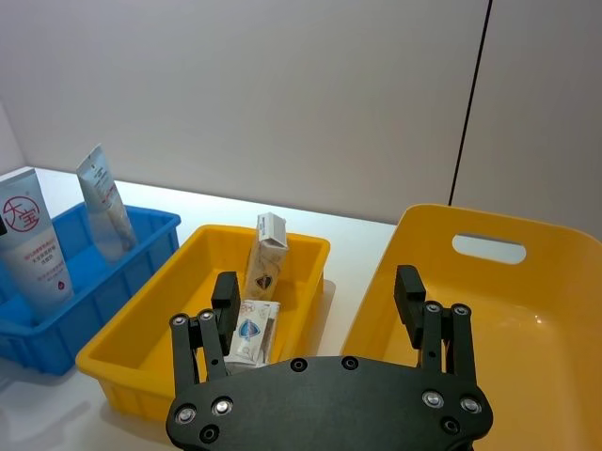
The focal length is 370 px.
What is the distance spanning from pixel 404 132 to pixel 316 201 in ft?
0.66

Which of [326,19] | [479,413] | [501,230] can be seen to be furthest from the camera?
[326,19]

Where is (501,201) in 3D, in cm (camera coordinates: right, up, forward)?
(30.3, 3.6, 56.0)

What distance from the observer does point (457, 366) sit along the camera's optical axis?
0.13m

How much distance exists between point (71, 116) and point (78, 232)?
1.060 ft

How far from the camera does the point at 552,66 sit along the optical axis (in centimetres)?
44.1

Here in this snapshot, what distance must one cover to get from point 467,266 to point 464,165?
168mm

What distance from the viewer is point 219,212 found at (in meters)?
0.68

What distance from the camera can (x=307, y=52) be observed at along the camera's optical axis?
534 millimetres

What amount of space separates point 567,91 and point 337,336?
0.41 m

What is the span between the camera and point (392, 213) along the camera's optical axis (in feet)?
2.08

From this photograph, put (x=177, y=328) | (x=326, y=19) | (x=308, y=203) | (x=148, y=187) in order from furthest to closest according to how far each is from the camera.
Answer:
(x=148, y=187) → (x=308, y=203) → (x=326, y=19) → (x=177, y=328)

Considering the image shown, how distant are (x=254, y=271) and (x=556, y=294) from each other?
34.9cm

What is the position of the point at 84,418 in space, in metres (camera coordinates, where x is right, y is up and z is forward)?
(-0.203, -0.181, 0.340)

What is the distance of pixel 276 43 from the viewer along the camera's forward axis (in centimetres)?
54.2

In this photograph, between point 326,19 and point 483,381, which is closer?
point 483,381

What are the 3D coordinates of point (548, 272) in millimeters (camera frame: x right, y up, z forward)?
(286, -55, 426)

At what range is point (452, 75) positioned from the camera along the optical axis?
488mm

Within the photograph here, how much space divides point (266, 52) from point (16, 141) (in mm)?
641

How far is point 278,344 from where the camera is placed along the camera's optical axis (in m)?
0.41

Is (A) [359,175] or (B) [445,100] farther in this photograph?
(A) [359,175]

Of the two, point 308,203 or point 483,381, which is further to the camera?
point 308,203

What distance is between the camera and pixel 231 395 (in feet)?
0.37
